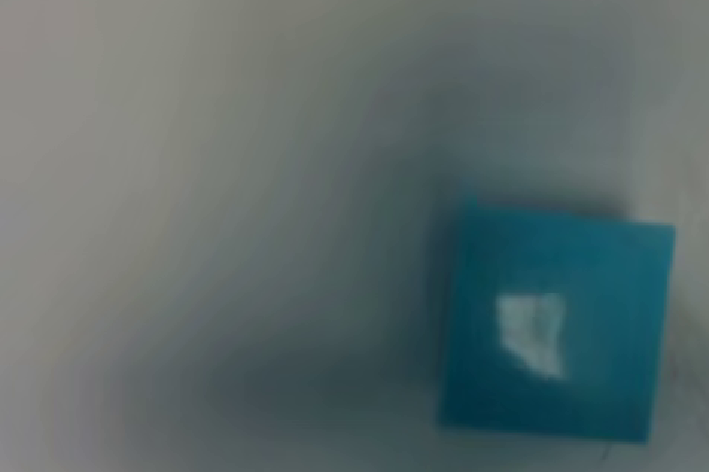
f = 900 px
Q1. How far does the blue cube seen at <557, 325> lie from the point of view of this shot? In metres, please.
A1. The blue cube seen at <557, 325> sits about 0.182 m away.

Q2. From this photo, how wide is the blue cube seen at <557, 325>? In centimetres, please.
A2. That'd be about 4.3 cm.

